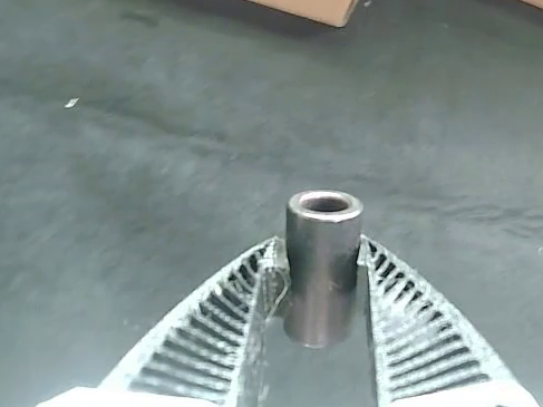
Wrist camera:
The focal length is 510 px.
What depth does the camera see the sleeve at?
12.1 cm
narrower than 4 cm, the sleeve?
yes
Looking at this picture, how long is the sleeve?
4.0 cm
